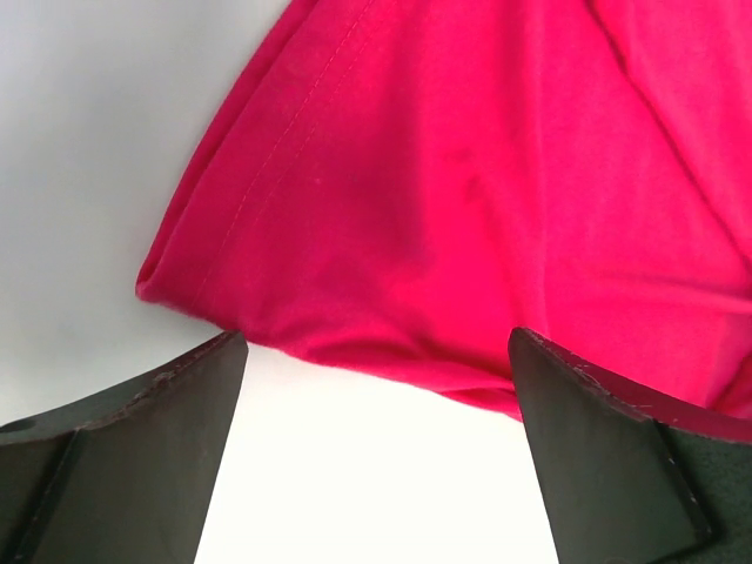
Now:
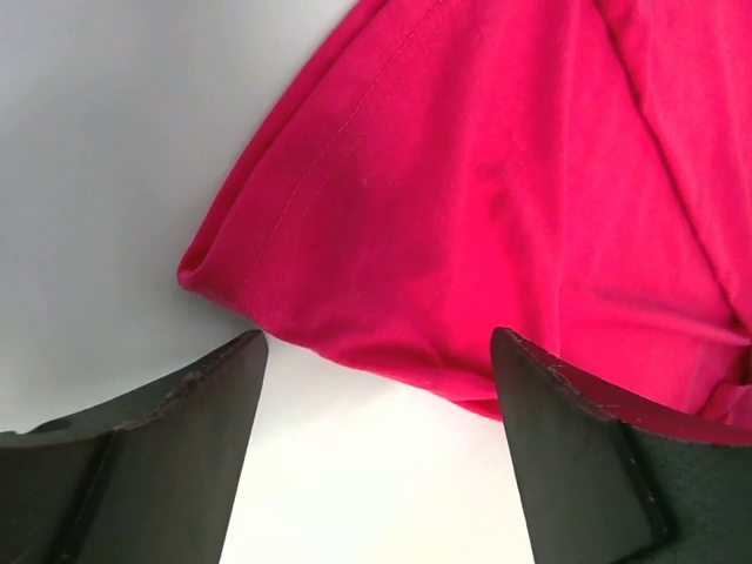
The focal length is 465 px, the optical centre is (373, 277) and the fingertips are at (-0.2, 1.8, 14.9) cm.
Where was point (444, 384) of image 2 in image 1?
[429, 376]
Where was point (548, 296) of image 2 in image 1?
[531, 280]
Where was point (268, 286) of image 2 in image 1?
[226, 291]
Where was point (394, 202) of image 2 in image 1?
[353, 199]
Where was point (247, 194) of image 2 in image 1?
[194, 205]
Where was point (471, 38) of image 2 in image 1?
[420, 21]
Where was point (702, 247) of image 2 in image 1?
[715, 214]
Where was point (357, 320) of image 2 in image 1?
[324, 318]
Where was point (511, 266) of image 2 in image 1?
[490, 252]
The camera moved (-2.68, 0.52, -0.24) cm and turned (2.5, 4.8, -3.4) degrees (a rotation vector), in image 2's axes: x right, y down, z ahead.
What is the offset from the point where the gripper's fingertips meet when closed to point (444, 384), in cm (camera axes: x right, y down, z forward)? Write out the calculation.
Match in image 1: (429, 376)
Lens distortion: small
Without the rotation = (429, 376) rotated by (-2.5, -4.8, 3.4) degrees = (384, 399)
Disparity in x = 384 - 444 = -60 px
Pixels from centre = 384 - 373 = 11 px
Depth = (focal length · move right - pixels from centre · move ahead) / disparity = (465 · (-2.68) - 11 · (-0.24)) / (-60) = (-1246.2 - (-2.64)) / (-60) = -1243.56 / (-60) = 20.7 cm
Right of the camera = (x - centre x) · depth / focal length = (444 - 373) · 20.7 / 465 = 3.2 cm
Down from the camera = (y - centre y) · depth / focal length = (384 - 277) · 20.7 / 465 = 4.8 cm
From the fingertips = (right, down, depth) - fingertips = (3.2, 4.8, 20.7) - (-0.2, 1.8, 14.9) = (3.4, 3.0, 5.8) cm
Would closing now pinch that exact spot? no
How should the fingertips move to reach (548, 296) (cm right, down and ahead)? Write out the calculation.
Match in image 1: (531, 280)
Lens distortion: small
Without the rotation = (531, 280) rotated by (-2.5, -4.8, 3.4) degrees = (488, 308)
Disparity in x = 488 - 548 = -60 px
Pixels from centre = 488 - 373 = 115 px
Depth = (focal length · move right - pixels from centre · move ahead) / disparity = (465 · (-2.68) - 115 · (-0.24)) / (-60) = (-1246.2 - (-27.6)) / (-60) = -1218.6 / (-60) = 20.3 cm
Right of the camera = (x - centre x) · depth / focal length = (548 - 373) · 20.3 / 465 = 7.6 cm
Down from the camera = (y - centre y) · depth / focal length = (296 - 277) · 20.3 / 465 = 0.8 cm
From the fingertips = (right, down, depth) - fingertips = (7.6, 0.8, 20.3) - (-0.2, 1.8, 14.9) = (7.8, -1.0, 5.4) cm
Would closing now pinch that exact spot? no
